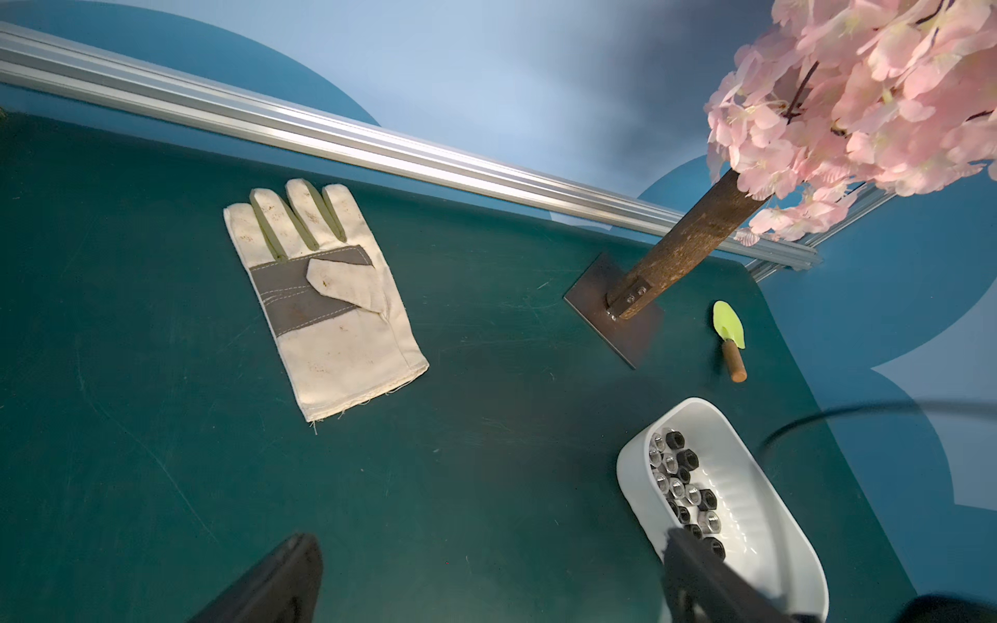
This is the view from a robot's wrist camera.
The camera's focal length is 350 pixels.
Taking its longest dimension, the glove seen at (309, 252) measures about 22.2 cm.
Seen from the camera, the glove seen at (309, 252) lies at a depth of 37.2 cm.
